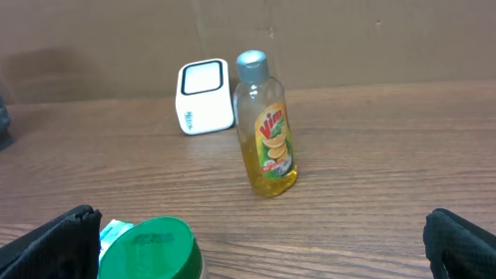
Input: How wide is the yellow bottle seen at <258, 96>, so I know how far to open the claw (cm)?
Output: Approx. 5.5 cm.
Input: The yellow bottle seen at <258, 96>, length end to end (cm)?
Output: Approx. 16.6 cm.
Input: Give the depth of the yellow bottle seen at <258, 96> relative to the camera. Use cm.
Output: Approx. 33.0 cm.
